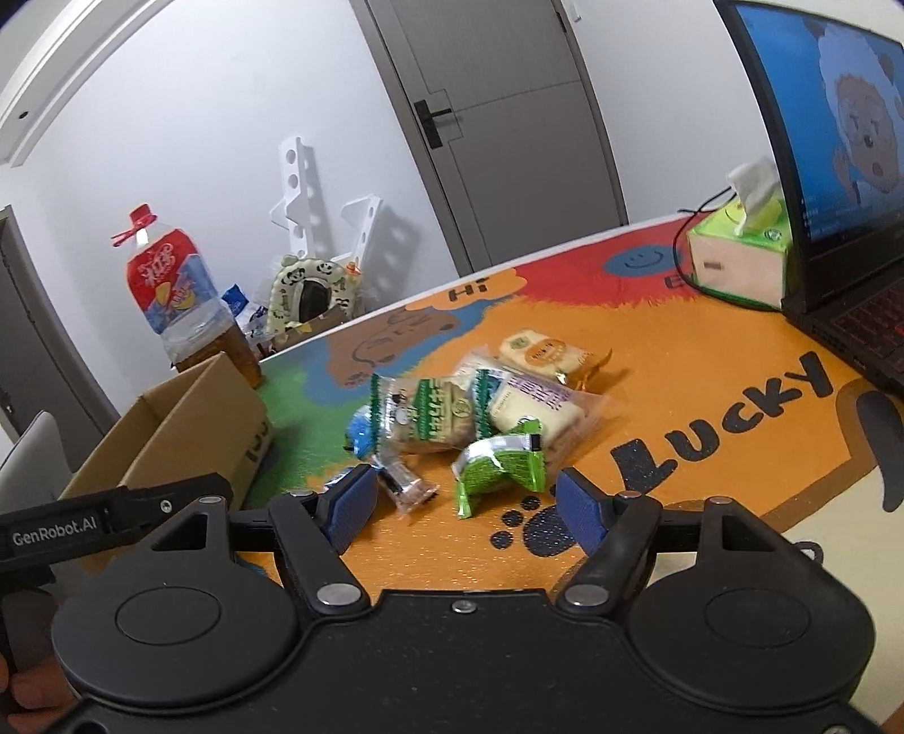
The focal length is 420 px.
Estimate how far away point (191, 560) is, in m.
0.06
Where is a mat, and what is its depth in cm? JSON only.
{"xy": [706, 367], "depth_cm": 26.1}
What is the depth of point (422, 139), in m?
1.63
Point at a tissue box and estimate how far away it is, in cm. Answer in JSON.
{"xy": [740, 254], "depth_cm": 27.8}
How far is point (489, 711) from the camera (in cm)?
3.6
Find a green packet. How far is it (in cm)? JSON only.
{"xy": [500, 463], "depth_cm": 22.4}
